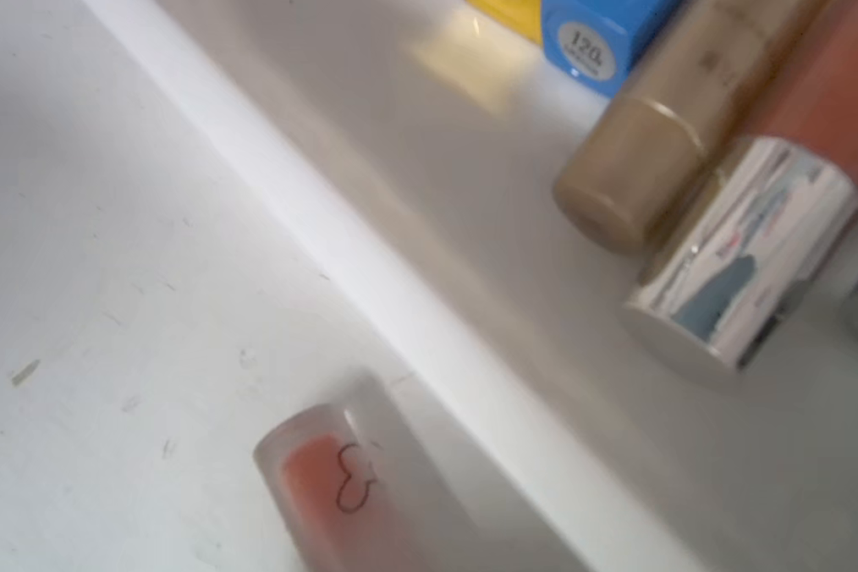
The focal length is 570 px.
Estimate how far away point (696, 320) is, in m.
0.09
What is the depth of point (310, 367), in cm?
11.8
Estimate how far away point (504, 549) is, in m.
0.10
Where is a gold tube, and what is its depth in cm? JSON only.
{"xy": [624, 188], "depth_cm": 9.7}
